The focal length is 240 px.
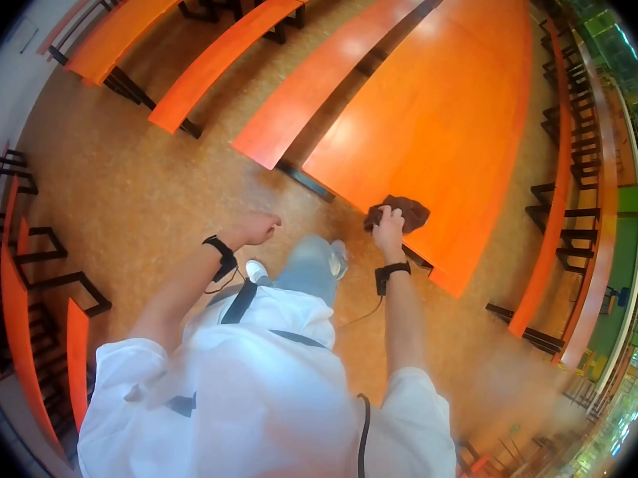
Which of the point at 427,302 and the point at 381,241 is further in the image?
the point at 427,302

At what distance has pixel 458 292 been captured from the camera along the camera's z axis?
1.075 m

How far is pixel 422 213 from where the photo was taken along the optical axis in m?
0.697

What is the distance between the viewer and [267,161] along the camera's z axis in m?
1.040

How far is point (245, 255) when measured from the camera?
144.1 centimetres

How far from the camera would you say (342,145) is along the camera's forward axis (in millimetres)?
678

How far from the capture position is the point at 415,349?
1.258 ft

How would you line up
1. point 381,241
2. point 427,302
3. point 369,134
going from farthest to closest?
point 427,302, point 369,134, point 381,241

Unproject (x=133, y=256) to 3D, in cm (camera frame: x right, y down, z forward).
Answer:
(-127.6, 12.3, 132.2)

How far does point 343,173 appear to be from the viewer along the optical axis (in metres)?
0.679

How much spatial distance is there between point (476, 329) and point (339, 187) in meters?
1.605

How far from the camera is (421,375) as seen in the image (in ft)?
0.992

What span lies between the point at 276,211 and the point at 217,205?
380mm

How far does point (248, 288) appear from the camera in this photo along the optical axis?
477 millimetres

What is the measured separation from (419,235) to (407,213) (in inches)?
3.49

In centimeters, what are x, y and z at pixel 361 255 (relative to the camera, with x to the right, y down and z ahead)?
(25.0, 9.5, 143.5)

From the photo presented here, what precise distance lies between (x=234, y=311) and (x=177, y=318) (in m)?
0.115

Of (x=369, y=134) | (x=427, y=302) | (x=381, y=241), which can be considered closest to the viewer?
(x=381, y=241)

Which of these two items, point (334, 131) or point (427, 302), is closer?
point (334, 131)

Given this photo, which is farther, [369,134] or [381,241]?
[369,134]

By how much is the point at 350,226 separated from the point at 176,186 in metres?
1.145

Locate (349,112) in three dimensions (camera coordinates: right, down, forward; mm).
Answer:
(94, -391, 678)

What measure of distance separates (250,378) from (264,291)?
9.99 inches
